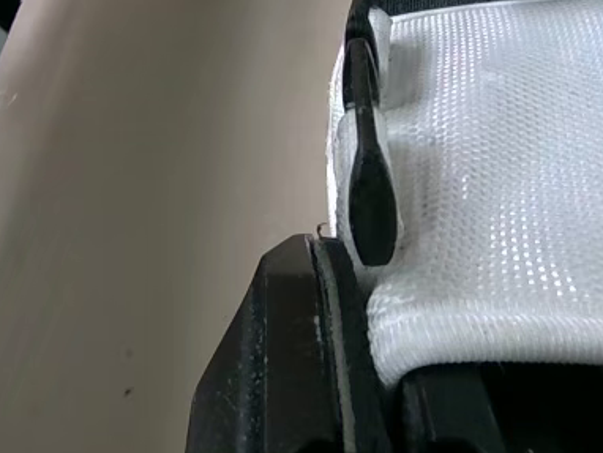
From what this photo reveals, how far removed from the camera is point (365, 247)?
0.07 meters

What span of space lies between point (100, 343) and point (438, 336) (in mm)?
111

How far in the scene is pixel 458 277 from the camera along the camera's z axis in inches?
2.64

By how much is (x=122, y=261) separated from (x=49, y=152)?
0.05m

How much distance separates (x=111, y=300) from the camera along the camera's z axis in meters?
0.16

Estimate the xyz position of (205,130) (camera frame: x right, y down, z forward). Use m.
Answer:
(-0.029, -0.029, 0.182)

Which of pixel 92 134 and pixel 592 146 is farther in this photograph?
pixel 92 134

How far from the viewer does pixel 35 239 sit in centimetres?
17.3

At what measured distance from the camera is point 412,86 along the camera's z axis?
104mm

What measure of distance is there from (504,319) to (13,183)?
16.6 centimetres

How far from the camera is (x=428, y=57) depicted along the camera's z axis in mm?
109

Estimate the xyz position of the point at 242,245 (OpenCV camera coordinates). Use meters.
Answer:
(-0.015, 0.005, 0.158)

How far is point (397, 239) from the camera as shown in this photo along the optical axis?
0.07 meters

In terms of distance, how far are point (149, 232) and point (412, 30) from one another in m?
0.09

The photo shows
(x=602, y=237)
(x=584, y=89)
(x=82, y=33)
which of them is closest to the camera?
(x=602, y=237)

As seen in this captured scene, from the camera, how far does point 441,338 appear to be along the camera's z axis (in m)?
0.06

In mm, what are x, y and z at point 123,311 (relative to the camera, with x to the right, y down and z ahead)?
(-45, 21, 155)

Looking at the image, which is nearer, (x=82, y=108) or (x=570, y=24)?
(x=570, y=24)

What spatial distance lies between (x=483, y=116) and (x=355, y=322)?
0.142ft

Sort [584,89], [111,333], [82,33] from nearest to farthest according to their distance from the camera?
[584,89] → [111,333] → [82,33]

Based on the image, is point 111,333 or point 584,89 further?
point 111,333

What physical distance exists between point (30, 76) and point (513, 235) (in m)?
0.19

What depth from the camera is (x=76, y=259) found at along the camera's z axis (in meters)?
0.17
